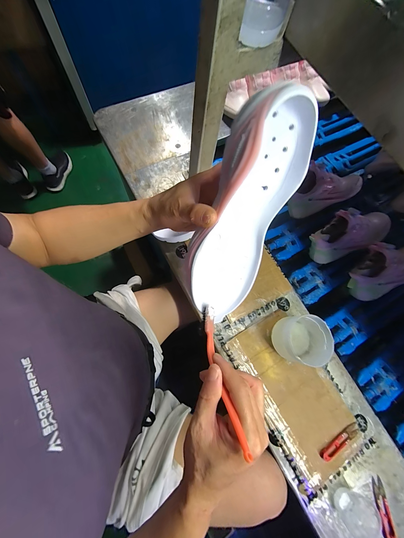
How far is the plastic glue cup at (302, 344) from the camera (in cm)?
44.0
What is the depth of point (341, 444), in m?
0.424
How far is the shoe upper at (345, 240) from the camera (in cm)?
57.5
